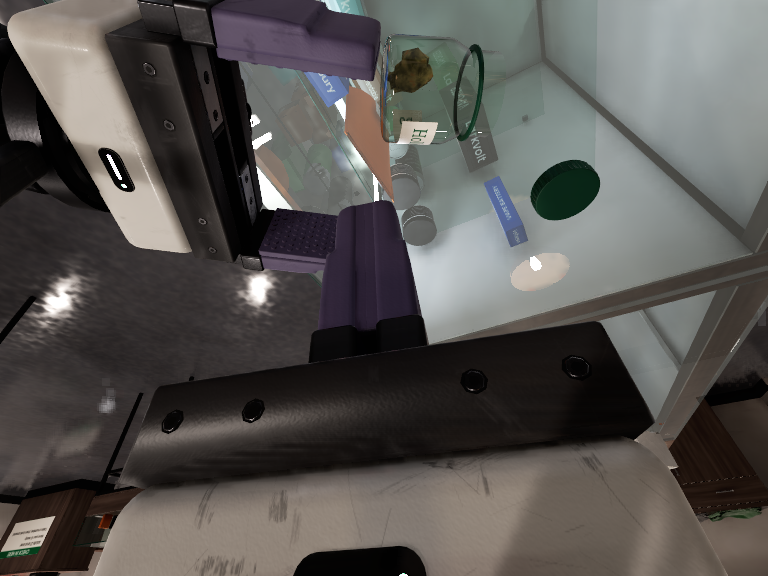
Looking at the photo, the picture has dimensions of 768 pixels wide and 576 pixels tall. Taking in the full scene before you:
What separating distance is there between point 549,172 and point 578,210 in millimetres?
53

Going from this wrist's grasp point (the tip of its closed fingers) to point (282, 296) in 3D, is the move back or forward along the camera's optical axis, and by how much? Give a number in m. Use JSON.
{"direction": "forward", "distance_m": 1.843}

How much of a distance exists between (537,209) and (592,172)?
52 millimetres

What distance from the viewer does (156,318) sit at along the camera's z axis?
2.069 meters

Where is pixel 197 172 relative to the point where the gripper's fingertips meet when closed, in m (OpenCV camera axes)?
(-0.072, -0.029, 0.005)

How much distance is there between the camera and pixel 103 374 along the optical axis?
255.6 centimetres

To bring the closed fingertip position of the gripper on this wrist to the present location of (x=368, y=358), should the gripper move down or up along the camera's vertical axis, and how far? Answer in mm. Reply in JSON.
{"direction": "down", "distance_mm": 32}

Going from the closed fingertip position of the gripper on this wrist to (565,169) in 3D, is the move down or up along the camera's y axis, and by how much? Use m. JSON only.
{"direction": "up", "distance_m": 0.087}

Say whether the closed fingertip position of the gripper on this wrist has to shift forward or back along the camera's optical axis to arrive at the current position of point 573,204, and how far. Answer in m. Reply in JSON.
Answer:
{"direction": "forward", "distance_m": 0.192}

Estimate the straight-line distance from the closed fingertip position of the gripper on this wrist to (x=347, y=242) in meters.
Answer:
0.028

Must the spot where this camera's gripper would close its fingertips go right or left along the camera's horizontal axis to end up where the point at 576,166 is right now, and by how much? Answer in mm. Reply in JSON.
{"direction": "right", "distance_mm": 171}

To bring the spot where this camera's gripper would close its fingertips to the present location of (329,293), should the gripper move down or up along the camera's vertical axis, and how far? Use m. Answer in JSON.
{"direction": "down", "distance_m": 0.019}

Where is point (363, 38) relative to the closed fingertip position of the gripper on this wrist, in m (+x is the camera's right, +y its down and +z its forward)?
(-0.004, -0.063, -0.021)

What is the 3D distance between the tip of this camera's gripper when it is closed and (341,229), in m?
0.024

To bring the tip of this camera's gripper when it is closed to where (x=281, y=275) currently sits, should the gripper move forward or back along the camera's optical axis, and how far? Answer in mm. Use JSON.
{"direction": "forward", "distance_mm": 1708}

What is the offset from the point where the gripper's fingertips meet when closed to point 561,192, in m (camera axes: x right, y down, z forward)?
(0.166, -0.070, 0.181)

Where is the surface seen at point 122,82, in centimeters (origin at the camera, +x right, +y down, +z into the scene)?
(-8.8, -6.9, 11.3)

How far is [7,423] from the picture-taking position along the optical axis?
3.159 metres

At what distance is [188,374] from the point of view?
2.625 m

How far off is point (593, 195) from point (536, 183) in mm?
54
